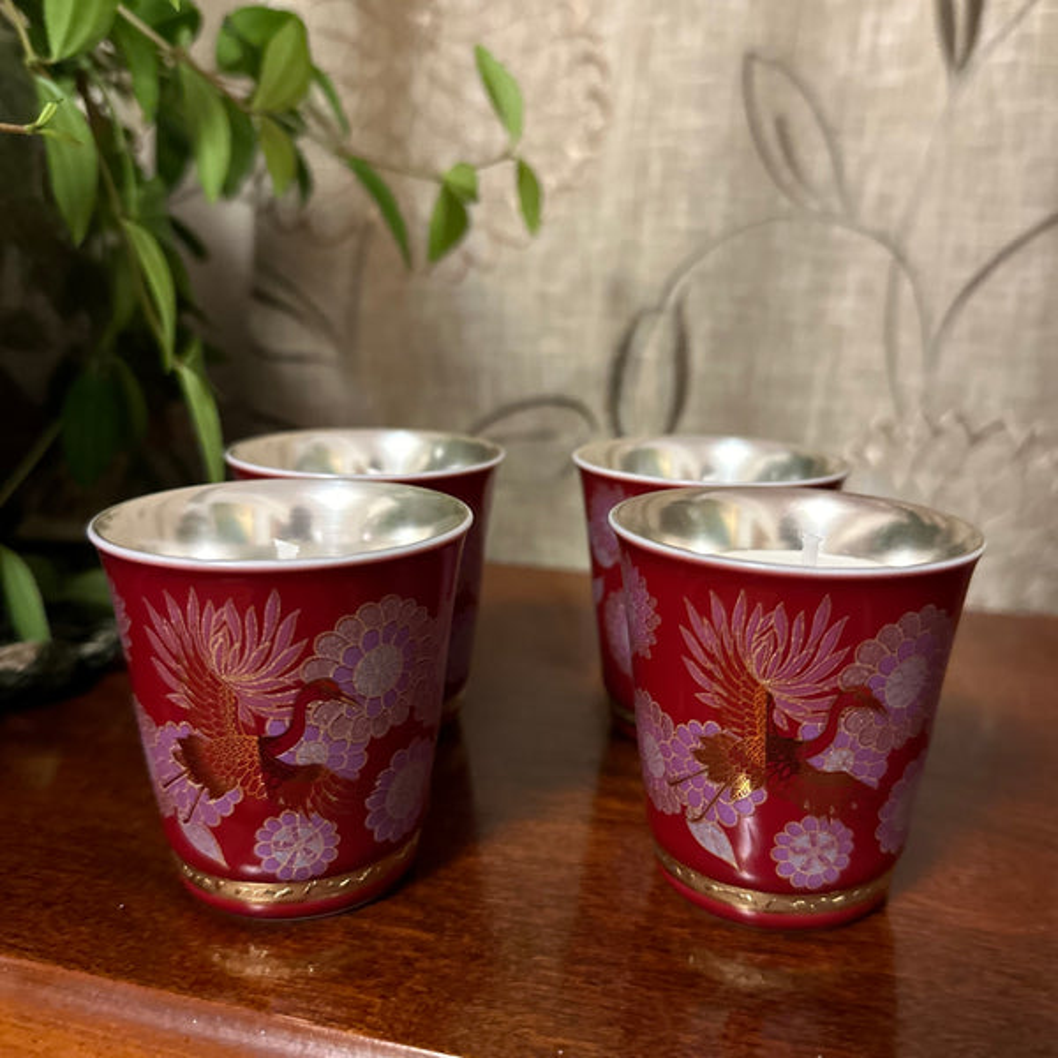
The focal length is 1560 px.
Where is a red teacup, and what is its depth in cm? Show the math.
Position in the image: (787, 686)
Edges: (776, 926), (797, 489)
Apparent size = sqrt((797 - 776)^2 + (926 - 489)^2) = 438 px
Physical size ≈ 8.3 cm
Depth = focal length * physical size / apparent size = 1560 * 8.3 / 438 = 29.6 cm
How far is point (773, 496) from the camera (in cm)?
34.3
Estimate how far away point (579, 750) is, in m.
0.378
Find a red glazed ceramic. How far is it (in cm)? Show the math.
Position in the image: (286, 679)
Edges: (279, 482), (297, 916)
Apparent size = sqrt((297 - 279)^2 + (916 - 482)^2) = 434 px
Physical size ≈ 8.3 cm
Depth = focal length * physical size / apparent size = 1560 * 8.3 / 434 = 29.8 cm
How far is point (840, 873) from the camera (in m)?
0.299
